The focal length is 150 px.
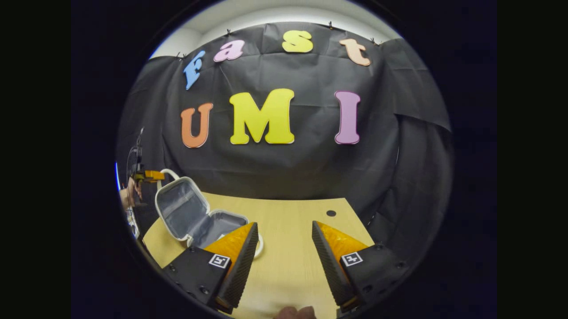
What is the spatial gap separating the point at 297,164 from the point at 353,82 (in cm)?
65.2

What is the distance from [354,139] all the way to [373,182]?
1.176 ft

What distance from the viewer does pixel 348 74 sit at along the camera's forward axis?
0.584 m

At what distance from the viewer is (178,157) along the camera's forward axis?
834 mm

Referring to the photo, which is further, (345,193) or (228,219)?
(345,193)

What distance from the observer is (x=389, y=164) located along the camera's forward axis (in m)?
0.777

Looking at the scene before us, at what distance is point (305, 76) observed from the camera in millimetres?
619

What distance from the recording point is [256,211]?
76.9 centimetres

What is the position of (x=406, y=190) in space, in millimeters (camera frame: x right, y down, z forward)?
(851, 136, 718)

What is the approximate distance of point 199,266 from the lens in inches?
2.35

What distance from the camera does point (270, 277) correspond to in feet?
1.185

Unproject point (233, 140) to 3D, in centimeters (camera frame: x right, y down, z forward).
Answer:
(-27.6, -21.6, 78.5)

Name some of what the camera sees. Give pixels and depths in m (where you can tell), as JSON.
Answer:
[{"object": "light wooden table", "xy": [289, 261], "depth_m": 0.441}, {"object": "pale ceiling strip", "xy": [284, 13]}]

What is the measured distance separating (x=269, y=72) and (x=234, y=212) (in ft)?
2.975

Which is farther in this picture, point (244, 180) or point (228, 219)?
point (244, 180)

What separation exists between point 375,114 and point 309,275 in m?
0.966

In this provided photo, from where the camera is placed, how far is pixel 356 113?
0.667 metres
